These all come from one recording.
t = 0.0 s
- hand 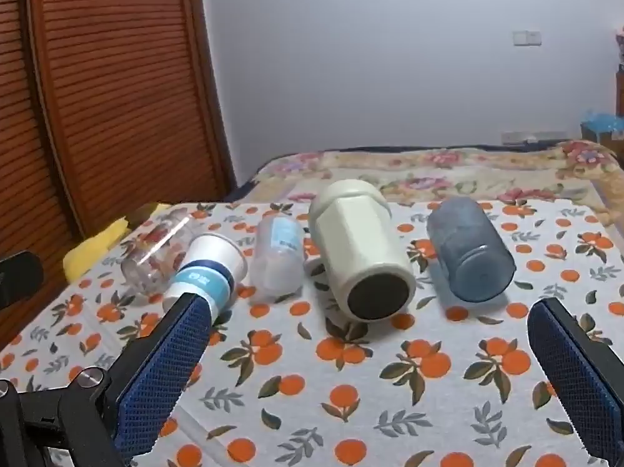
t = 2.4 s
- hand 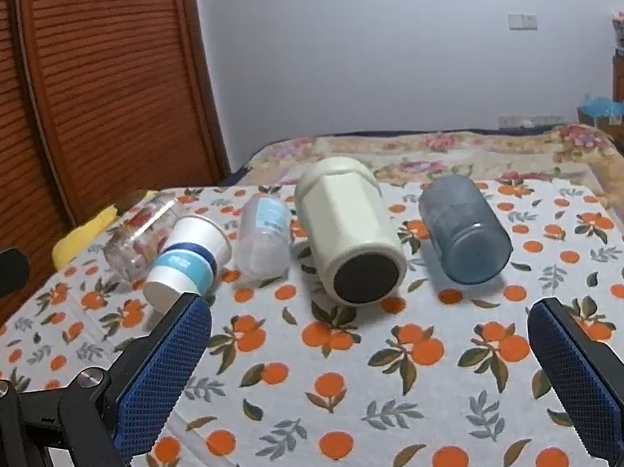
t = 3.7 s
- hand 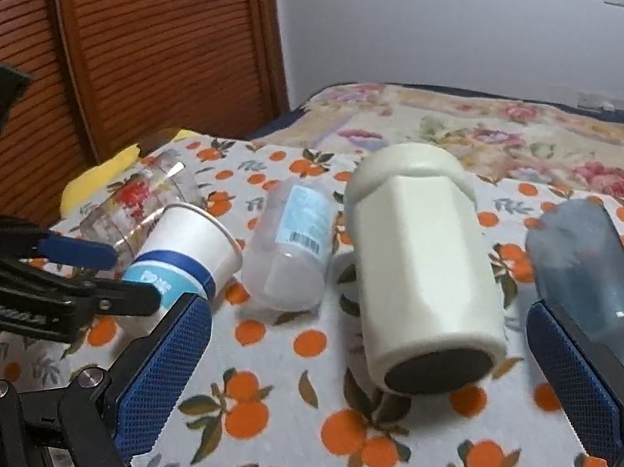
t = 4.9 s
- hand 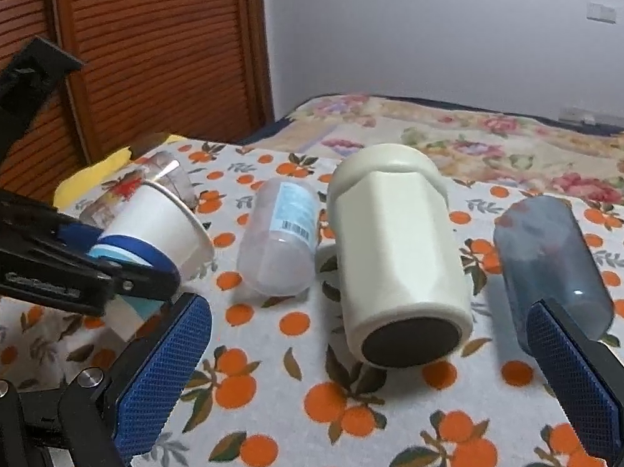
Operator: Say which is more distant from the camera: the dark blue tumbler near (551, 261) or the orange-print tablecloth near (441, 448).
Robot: the dark blue tumbler
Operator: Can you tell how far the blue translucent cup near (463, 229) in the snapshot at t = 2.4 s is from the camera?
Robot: ~31.0 centimeters
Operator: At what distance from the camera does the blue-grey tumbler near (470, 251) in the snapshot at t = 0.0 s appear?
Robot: ~32.5 centimeters
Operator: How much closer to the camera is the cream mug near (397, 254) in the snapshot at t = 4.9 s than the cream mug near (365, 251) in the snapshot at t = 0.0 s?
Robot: 11.6 centimeters
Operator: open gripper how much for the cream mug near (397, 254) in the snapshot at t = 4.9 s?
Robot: ~7.1 centimeters
